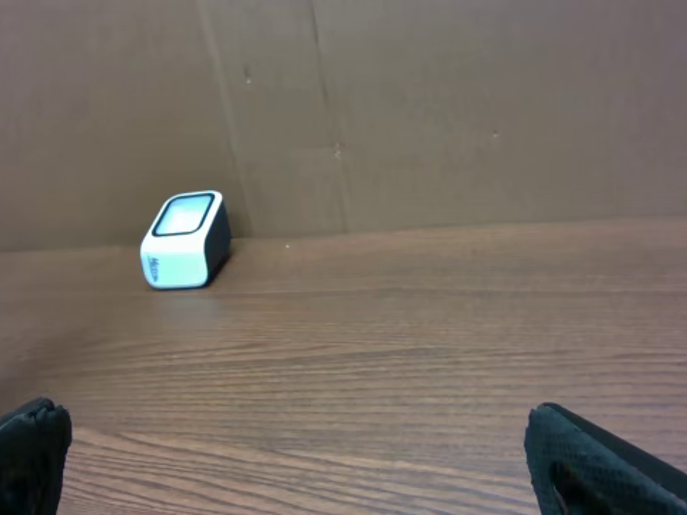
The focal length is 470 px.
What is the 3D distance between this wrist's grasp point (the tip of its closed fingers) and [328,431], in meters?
0.257

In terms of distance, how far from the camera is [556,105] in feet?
1.750

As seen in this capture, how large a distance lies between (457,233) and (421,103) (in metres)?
0.166

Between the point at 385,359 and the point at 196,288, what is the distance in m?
0.282

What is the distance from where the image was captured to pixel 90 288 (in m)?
0.620

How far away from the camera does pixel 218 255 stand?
0.601 meters

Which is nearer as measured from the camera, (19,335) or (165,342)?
(165,342)

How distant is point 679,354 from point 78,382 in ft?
1.666

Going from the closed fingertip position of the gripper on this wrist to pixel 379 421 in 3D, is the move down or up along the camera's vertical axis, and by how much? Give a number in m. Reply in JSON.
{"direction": "down", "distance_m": 0.084}

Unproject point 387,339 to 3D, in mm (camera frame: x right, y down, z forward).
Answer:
(39, 74, 424)

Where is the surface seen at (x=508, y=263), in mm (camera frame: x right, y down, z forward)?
(176, 7, 512)

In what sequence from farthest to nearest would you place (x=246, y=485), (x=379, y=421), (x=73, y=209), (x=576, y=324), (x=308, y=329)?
1. (x=73, y=209)
2. (x=308, y=329)
3. (x=576, y=324)
4. (x=379, y=421)
5. (x=246, y=485)

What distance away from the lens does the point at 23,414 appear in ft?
0.256

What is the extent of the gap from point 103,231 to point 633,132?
2.535 feet

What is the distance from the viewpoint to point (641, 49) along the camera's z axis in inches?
19.48

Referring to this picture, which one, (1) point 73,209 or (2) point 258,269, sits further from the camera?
(1) point 73,209

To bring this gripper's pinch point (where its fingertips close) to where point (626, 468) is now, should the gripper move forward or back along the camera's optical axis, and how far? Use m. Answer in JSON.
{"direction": "back", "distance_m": 0.024}

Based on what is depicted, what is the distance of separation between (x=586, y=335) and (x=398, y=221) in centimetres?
29.5

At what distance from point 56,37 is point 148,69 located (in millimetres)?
152

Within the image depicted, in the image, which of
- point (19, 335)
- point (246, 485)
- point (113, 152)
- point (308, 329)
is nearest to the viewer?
point (246, 485)

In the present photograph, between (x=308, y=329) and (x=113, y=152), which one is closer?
(x=308, y=329)

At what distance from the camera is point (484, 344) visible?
1.312 ft

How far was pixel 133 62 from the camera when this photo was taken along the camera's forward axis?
2.020 ft

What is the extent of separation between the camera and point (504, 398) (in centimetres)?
34.3

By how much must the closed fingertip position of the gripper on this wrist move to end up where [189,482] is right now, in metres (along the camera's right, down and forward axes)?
(-0.098, 0.120, 0.215)

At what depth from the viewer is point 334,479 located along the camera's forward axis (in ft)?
0.982

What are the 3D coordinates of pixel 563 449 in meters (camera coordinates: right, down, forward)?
(0.039, 0.034, 0.086)
